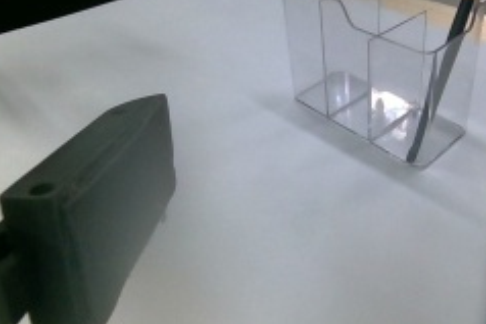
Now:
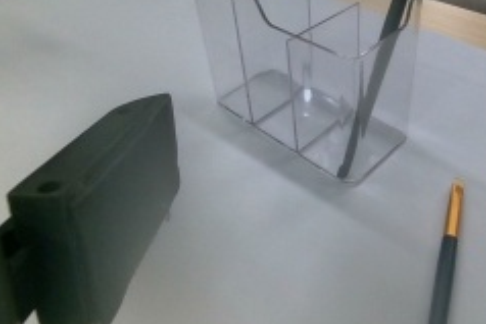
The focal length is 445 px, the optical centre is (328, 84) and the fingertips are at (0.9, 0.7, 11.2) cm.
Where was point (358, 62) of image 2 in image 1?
[432, 56]
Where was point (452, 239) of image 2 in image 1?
out of view
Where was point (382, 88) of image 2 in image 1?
[447, 84]
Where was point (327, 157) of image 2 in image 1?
[397, 145]
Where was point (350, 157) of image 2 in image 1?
[418, 144]
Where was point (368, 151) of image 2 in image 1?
[432, 141]
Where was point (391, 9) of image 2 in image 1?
[457, 14]
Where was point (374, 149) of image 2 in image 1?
[437, 140]
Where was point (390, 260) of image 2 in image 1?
[456, 230]
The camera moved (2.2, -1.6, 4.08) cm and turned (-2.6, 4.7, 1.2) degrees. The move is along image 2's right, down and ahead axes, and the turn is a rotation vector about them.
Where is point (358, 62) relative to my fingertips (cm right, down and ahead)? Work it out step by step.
Match in image 1: (432, 56)
Lens distortion: small
Without the rotation = (432, 56) rotated by (2.6, -4.7, -1.2) degrees = (394, 34)
Parallax in x = 394 - 358 = 36 px
Pixels from centre = 394 - 328 = 66 px
Depth = (focal length * move right - pixels from centre * move ahead) / parallax = (445 * 2.2 - 66 * 4.08) / 36 = (979 - 269.28) / 36 = 709.72 / 36 = 19.7 cm
Right of the camera = (x - centre x) * depth / focal length = (358 - 328) * 19.7 / 445 = 1.3 cm
Down from the camera = (y - centre y) * depth / focal length = (62 - 84) * 19.7 / 445 = -1.0 cm
From the fingertips = (right, down, depth) - fingertips = (1.3, -1.0, 19.7) - (0.9, 0.7, 11.2) = (0.4, -1.7, 8.5) cm
Is that point where the fingertips would close? no
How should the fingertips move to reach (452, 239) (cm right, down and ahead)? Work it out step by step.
Match in image 1: out of view, so can't triangulate
Estimated depth ~ 21.1 cm
Right of the camera = (x - centre x) * depth / focal length = (452 - 328) * 21.1 / 445 = 5.9 cm
Down from the camera = (y - centre y) * depth / focal length = (239 - 84) * 21.1 / 445 = 7.3 cm
From the fingertips = (right, down, depth) - fingertips = (5.9, 7.3, 21.1) - (0.9, 0.7, 11.2) = (5.0, 6.6, 9.9) cm
Is that point where the fingertips would close? no
